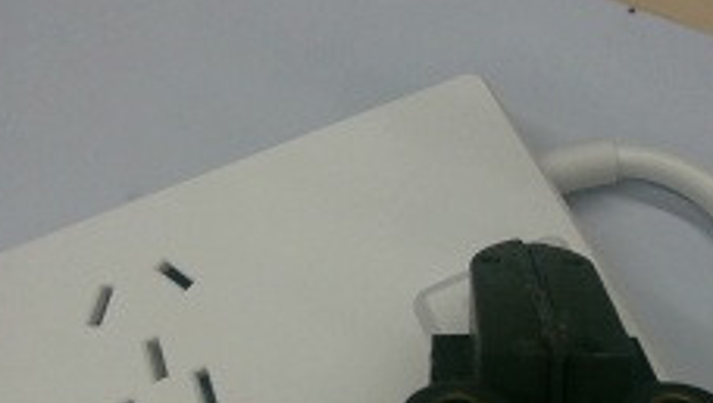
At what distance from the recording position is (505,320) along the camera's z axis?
3.11 inches

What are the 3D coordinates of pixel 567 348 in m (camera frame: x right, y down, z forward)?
(0.023, 0.016, 0.071)

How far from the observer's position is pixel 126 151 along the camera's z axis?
7.16 inches

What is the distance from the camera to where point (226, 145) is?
17.7 centimetres

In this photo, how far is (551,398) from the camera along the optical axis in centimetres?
7.2

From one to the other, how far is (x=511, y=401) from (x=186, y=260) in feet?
0.25

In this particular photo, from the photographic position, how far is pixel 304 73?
186 millimetres

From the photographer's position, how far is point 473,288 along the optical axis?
87 mm

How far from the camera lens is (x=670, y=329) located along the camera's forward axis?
5.08 inches

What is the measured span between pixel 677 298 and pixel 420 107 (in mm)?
66

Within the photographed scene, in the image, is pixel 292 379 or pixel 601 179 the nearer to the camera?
pixel 292 379

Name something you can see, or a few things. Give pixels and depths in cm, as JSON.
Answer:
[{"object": "strip", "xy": [161, 357], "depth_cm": 12.1}]

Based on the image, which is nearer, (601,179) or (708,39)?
(601,179)

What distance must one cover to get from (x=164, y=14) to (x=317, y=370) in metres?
0.13

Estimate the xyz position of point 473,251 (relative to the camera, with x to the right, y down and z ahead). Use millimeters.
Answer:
(21, 9, 121)

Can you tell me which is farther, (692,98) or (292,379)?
(692,98)

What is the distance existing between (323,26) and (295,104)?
0.03 metres

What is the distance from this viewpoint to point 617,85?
0.543 ft
